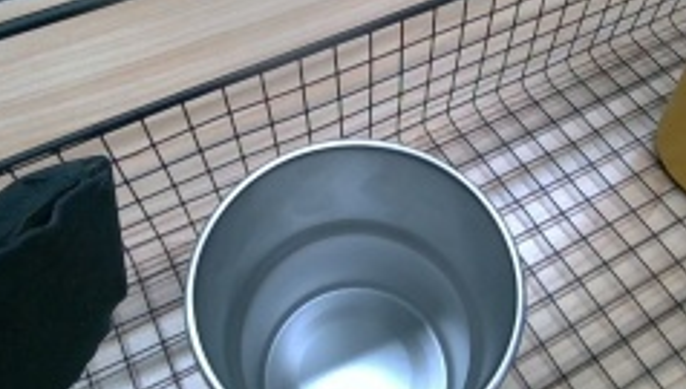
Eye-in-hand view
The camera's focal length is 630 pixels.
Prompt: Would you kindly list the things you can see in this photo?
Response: A metal cup, dark cloth, a wire basket, part of a yellowish object, and a wood-look surface.

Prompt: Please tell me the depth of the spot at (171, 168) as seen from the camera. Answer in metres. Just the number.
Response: 0.264

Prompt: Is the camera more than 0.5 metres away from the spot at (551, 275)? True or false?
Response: False.

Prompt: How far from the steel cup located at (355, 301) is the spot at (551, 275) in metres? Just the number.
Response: 0.075

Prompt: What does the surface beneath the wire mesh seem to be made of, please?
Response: It seems to be made of wood or a wood-look material.

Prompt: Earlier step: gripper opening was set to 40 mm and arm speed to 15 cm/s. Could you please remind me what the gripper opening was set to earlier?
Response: 40 mm

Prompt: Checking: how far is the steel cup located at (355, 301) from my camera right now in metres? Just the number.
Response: 0.227

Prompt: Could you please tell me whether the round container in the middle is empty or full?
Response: The round container is empty.

